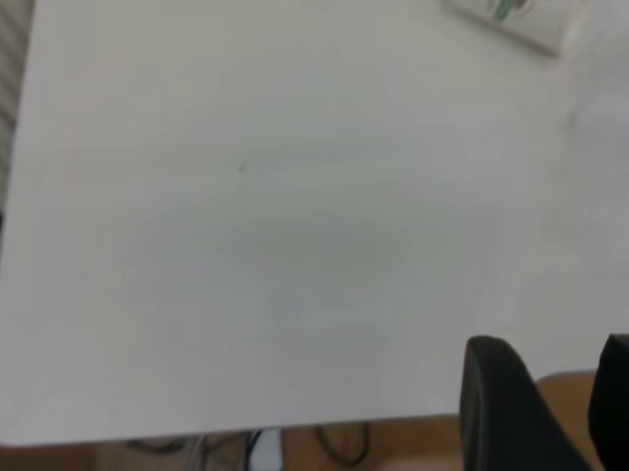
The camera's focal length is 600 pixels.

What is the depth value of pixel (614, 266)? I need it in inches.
19.5 in

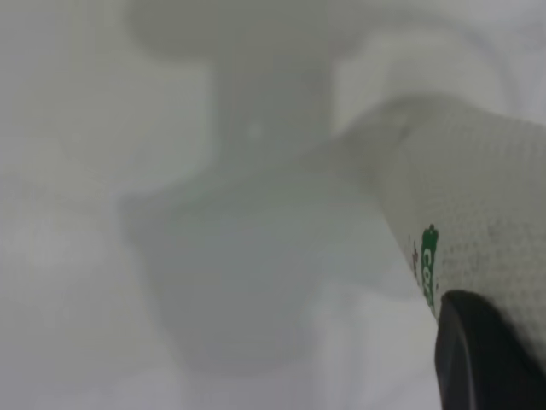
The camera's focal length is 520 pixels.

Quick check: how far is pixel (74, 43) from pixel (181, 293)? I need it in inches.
4.7 in

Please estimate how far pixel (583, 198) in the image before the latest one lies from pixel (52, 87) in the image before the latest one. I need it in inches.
20.1 in

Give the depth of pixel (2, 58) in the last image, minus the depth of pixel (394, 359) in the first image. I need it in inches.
-10.3 in

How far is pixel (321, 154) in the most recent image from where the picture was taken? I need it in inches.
9.3 in

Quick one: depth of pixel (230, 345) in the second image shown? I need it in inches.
10.1 in

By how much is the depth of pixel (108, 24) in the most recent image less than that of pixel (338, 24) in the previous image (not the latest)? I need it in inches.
15.5 in

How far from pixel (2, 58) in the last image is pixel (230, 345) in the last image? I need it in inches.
6.4 in

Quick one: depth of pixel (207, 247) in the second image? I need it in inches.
9.6 in

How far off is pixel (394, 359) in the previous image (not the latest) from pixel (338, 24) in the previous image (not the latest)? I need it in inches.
13.5 in

